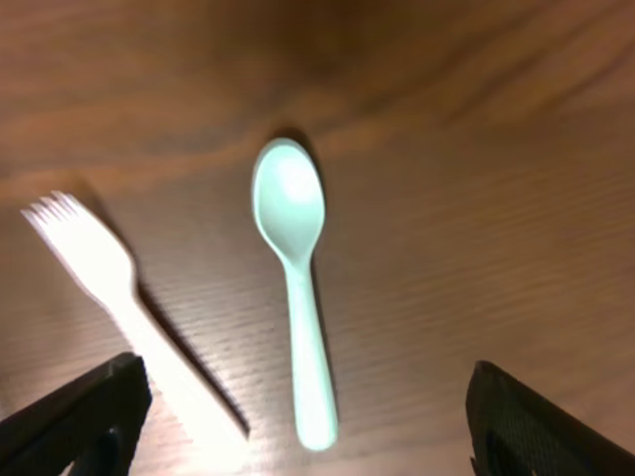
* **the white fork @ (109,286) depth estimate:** 20.2 cm.
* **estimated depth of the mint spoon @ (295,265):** 20.9 cm.
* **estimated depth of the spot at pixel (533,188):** 21.8 cm.
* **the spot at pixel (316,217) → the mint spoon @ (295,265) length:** 2.5 cm.
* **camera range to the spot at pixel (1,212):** 19.5 cm.
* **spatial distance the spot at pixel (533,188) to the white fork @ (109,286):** 21.4 cm.
